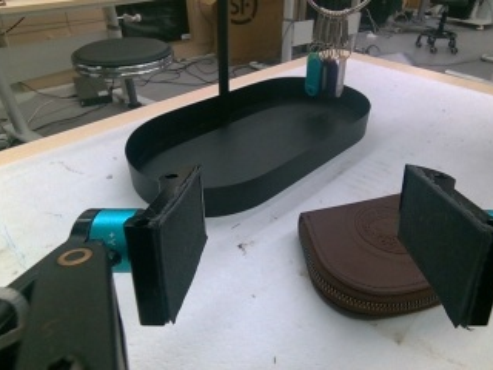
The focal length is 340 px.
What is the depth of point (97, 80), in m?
2.07
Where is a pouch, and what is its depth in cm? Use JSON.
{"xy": [365, 255], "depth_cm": 21.0}
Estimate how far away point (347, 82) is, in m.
0.54
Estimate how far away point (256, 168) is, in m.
0.33
